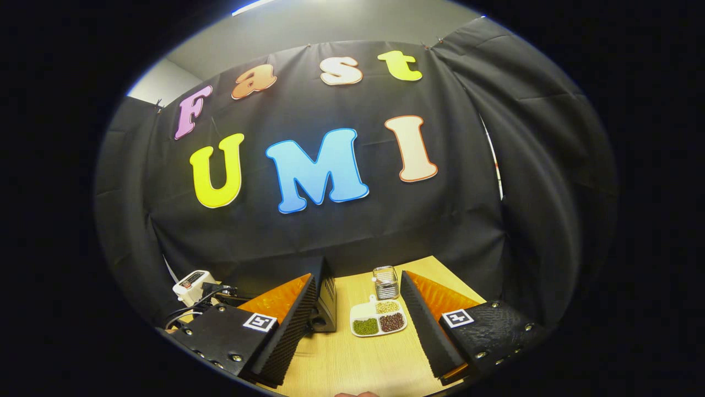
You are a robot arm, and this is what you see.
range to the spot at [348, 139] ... 26.0 inches
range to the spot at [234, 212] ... 24.6 inches
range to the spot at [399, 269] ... 27.3 inches
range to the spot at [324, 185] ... 25.9 inches
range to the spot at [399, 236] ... 28.1 inches
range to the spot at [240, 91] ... 23.0 inches
